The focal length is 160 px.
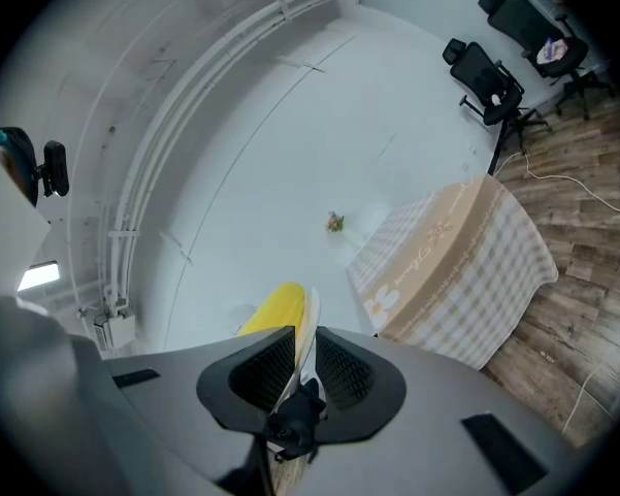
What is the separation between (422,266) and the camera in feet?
1.276

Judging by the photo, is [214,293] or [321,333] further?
[214,293]

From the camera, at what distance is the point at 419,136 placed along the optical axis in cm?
99.9

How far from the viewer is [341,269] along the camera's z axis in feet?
4.024

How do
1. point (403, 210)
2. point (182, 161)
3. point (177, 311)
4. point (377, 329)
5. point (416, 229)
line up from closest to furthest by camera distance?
1. point (377, 329)
2. point (416, 229)
3. point (403, 210)
4. point (182, 161)
5. point (177, 311)

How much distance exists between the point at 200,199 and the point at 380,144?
5.453 feet

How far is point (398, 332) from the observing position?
364mm

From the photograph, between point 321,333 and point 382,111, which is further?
point 382,111

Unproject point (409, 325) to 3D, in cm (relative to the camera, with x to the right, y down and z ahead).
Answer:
(26.9, 21.1, 35.7)

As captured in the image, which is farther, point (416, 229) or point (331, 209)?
point (331, 209)

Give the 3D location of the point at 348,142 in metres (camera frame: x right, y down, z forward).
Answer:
(0.306, -0.842, 1.089)

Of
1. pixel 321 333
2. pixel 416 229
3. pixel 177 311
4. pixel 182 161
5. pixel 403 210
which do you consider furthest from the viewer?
pixel 177 311

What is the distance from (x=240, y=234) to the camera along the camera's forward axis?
4.168ft

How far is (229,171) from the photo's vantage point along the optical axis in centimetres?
121.4

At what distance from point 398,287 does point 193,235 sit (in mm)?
1692

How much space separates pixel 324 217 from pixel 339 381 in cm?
116.5

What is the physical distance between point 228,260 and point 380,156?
1563 millimetres

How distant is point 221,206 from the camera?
4.128ft

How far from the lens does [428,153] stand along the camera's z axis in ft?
3.324

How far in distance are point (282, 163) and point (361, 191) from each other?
0.674 meters

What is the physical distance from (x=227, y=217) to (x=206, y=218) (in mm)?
237

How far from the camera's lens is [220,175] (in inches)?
48.18

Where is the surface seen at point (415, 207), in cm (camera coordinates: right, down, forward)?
(50.8, -19.4, 65.8)
